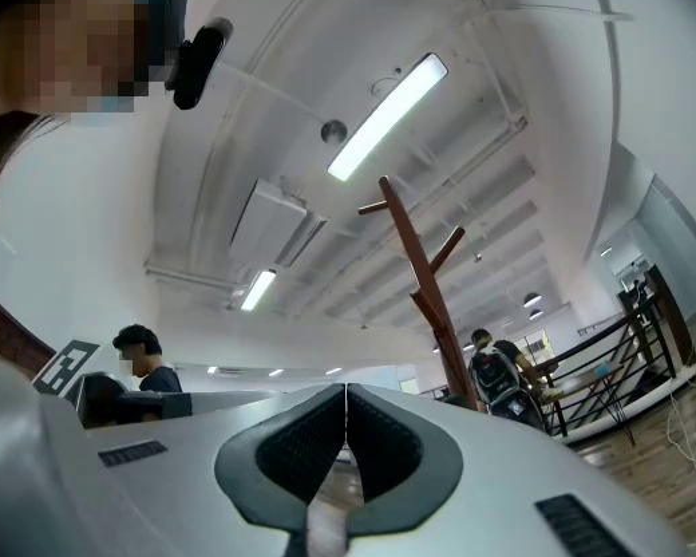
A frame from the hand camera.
[request] Nearer to camera: point column 424, row 111, or the rack near column 418, row 261?
[a] the rack near column 418, row 261
[b] point column 424, row 111
[reply] a
[request] Determine whether point column 268, row 378 is located at a distance greater than 3.5 metres from the camera.
[a] Yes
[b] No
[reply] a
[request] Depth check: is point column 513, row 265 in front of point column 341, row 125 from the camera's point of view?
[a] No
[b] Yes
[reply] a
[request] Measure how far the rack near column 418, row 261 and point column 268, row 378 are from each other.
[a] 8.24 metres
[b] 5.35 metres
[c] 12.68 metres
[reply] b
[request] Give the depth of point column 498, row 147 relative to the camera.
[a] 0.75 metres
[b] 1.18 metres
[c] 2.96 metres
[d] 1.87 metres
[reply] d
[request] Need depth of point column 427, row 111 from the camera.
[a] 1.65 metres
[b] 6.48 metres
[c] 3.27 metres
[d] 0.83 metres
[reply] a
